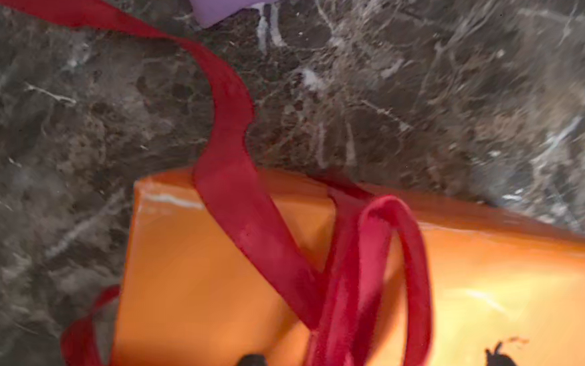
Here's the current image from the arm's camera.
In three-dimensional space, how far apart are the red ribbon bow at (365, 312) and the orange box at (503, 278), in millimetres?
50 millimetres
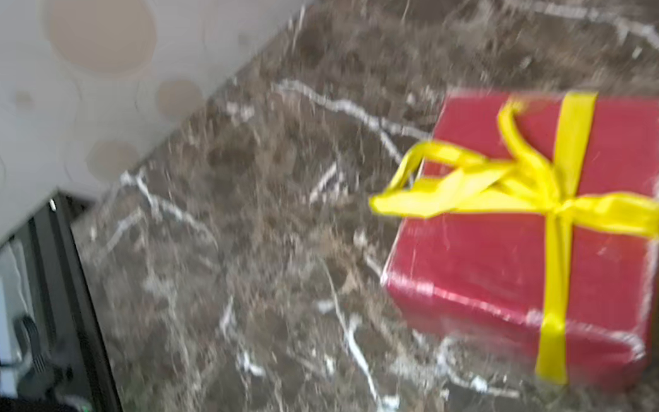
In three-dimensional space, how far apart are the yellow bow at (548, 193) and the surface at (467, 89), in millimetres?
183 millimetres
